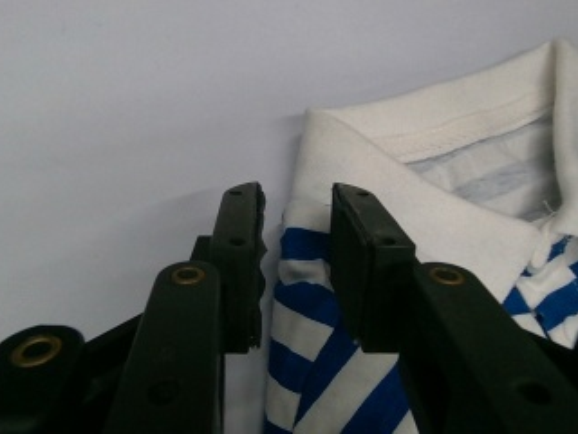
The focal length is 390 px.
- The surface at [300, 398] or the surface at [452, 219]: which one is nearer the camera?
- I'd say the surface at [300, 398].
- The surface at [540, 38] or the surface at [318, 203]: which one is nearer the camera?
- I'd say the surface at [318, 203].
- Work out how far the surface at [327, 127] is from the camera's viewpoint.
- The depth is 12.1 centimeters.
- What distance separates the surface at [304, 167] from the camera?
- 11.9 centimeters, roughly.
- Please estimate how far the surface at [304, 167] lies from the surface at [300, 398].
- Straight line: 6.4 centimeters.
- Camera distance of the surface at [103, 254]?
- Close to 10.9 centimeters.
